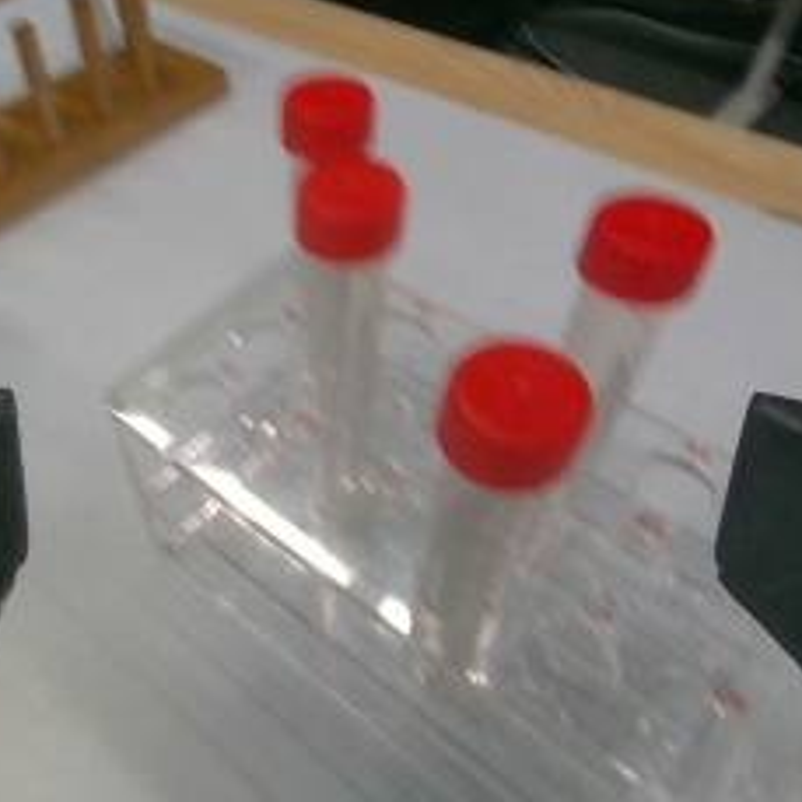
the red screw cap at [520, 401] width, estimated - 0.8 inches
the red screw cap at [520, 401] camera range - 4.1 inches
